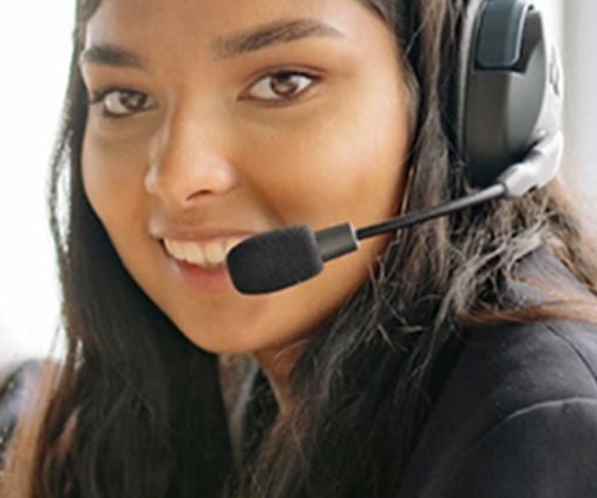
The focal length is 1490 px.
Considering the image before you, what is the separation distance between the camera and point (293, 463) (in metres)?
0.86

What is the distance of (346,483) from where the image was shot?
0.84 metres

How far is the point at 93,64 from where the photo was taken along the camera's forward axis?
88cm

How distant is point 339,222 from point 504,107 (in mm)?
113

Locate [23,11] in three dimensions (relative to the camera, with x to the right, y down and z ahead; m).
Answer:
(-0.45, -0.39, 2.38)

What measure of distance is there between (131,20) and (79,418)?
33cm

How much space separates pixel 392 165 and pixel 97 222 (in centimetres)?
25

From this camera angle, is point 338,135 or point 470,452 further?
point 338,135

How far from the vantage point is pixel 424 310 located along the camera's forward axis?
0.86 m

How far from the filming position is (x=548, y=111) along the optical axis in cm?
89

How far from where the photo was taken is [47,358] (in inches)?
44.1

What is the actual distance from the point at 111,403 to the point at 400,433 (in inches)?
11.6

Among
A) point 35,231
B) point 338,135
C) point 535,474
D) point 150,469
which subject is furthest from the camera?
point 35,231

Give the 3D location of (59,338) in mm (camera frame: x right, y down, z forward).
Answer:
(-177, 66, 1094)

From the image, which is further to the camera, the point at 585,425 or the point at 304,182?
the point at 304,182

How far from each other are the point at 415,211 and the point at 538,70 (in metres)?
0.11

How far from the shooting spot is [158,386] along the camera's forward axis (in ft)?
3.42

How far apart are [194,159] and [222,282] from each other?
0.08 meters

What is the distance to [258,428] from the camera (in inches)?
40.3

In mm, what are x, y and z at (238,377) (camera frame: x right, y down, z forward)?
(-43, 91, 1061)

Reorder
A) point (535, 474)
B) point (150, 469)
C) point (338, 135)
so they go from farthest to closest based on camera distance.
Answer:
point (150, 469) > point (338, 135) > point (535, 474)

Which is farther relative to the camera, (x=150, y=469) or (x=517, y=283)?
(x=150, y=469)

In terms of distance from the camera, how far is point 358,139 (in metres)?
0.84
